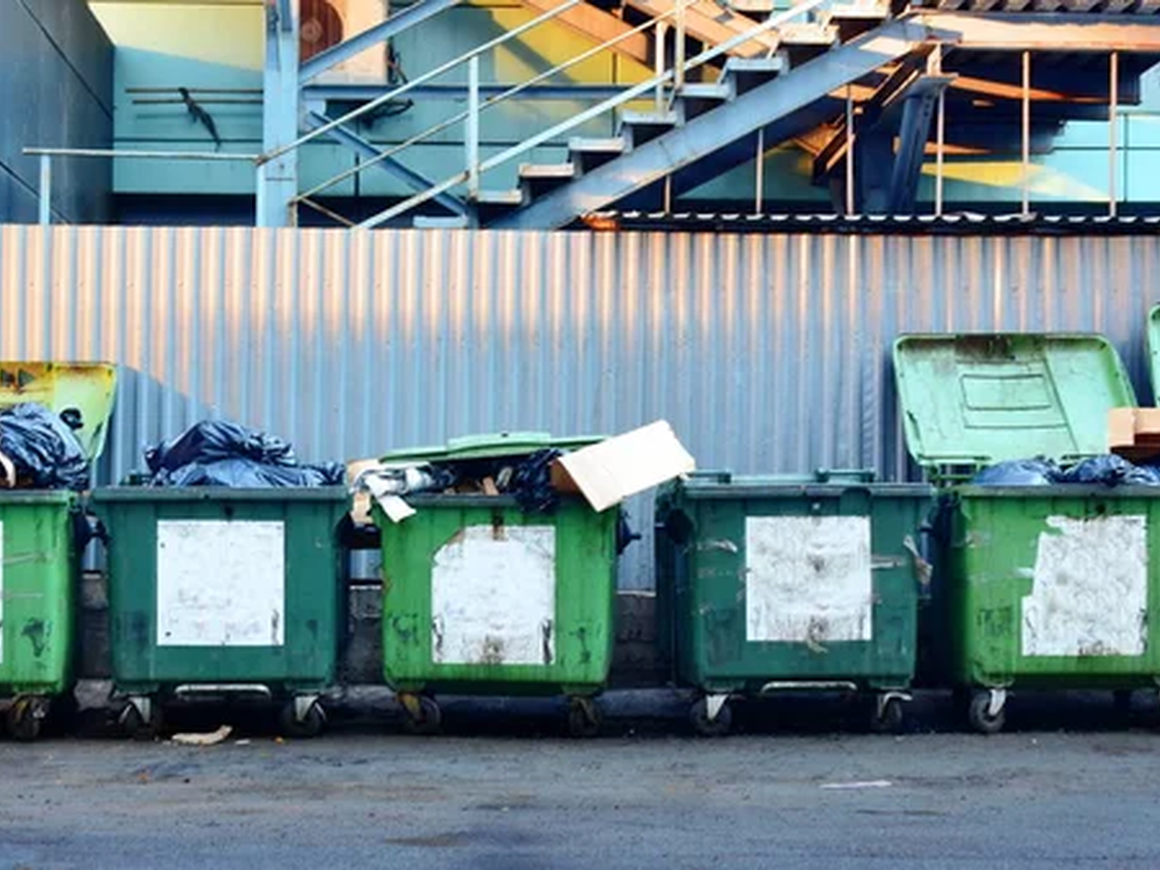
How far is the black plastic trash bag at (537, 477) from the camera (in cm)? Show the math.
Endpoints: (542, 449), (542, 512)
Real size ≈ 29.7 cm
Apparent size = 512 - 449 = 63 px
Focal length ≈ 1850 px
Depth = focal length * real size / apparent size = 1850 * 29.7 / 63 = 872.1 cm
